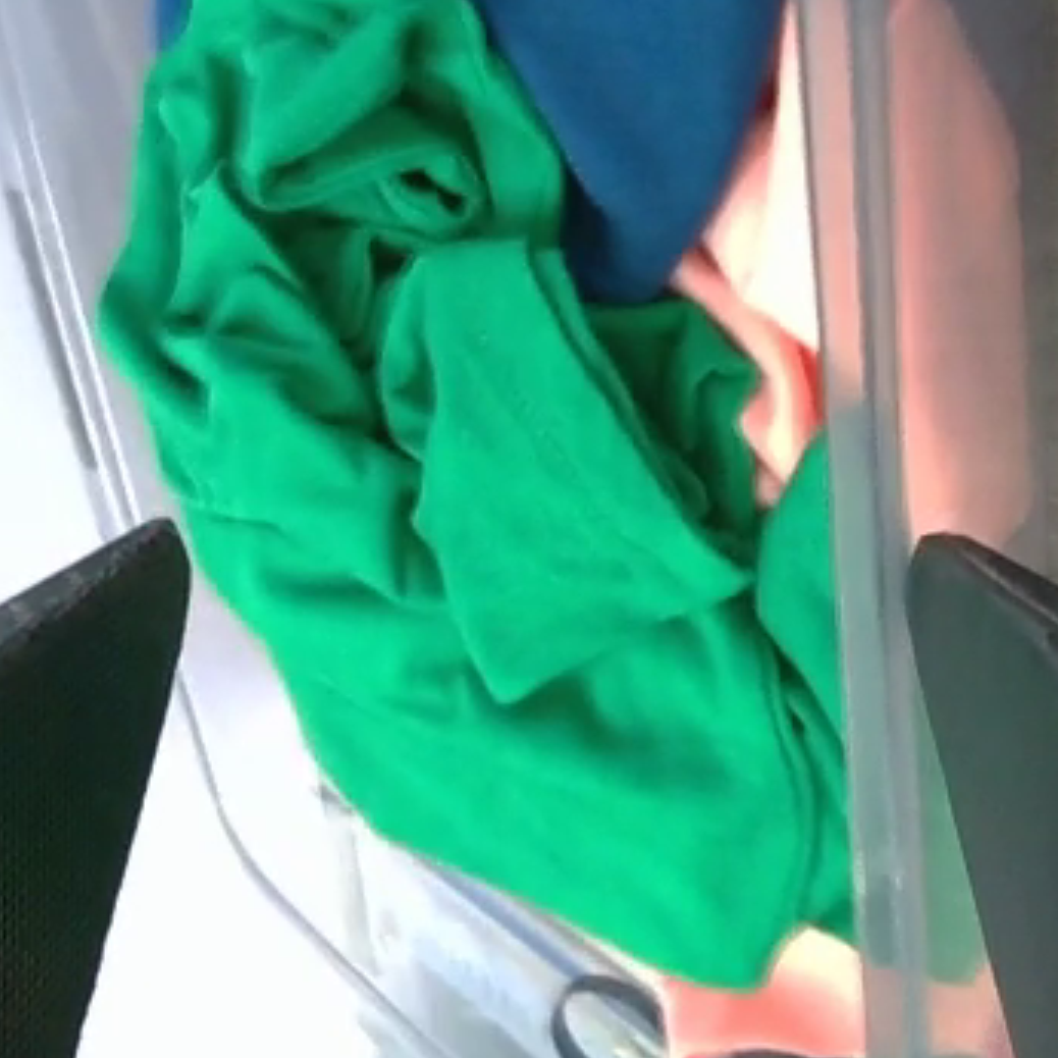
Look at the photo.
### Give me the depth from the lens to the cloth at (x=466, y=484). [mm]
Somewhere near 222 mm.

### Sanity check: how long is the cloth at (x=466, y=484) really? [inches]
Maybe 9.6 in.

